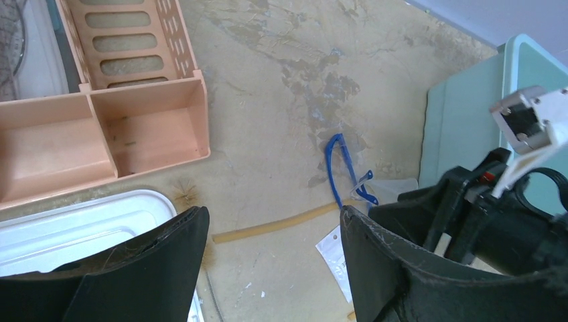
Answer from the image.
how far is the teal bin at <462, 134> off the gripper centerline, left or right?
Right 251 mm.
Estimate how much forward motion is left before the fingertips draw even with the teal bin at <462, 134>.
Approximately 217 mm.
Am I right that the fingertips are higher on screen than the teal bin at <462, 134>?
No.
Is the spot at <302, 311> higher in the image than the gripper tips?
No.
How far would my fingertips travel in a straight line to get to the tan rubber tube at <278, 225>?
Approximately 208 mm.
